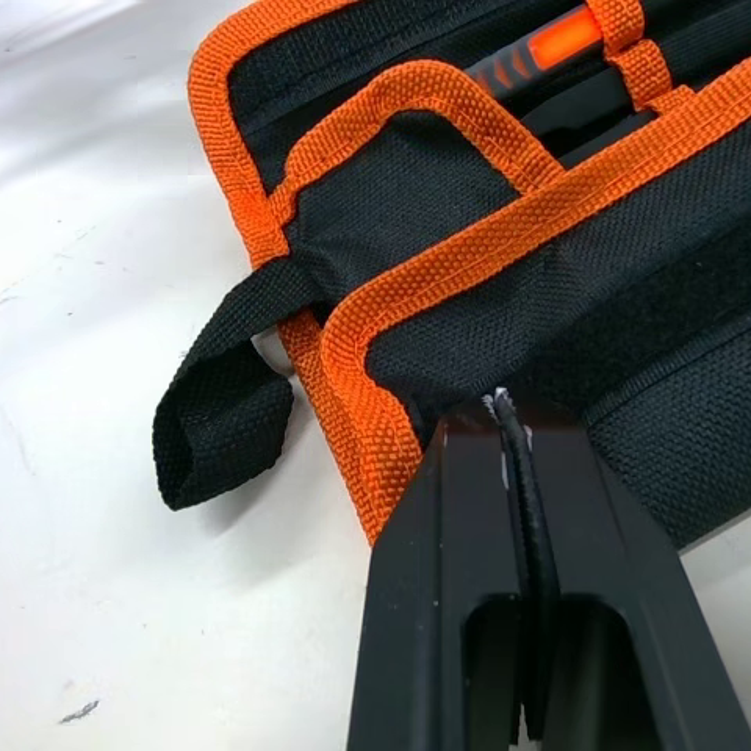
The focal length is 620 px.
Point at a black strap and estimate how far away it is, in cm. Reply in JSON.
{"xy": [221, 421], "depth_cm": 10.4}
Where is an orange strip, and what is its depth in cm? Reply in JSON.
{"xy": [477, 254], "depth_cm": 11.0}
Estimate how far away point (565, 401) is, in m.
0.099
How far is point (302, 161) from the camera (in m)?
0.134
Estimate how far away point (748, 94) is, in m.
0.107
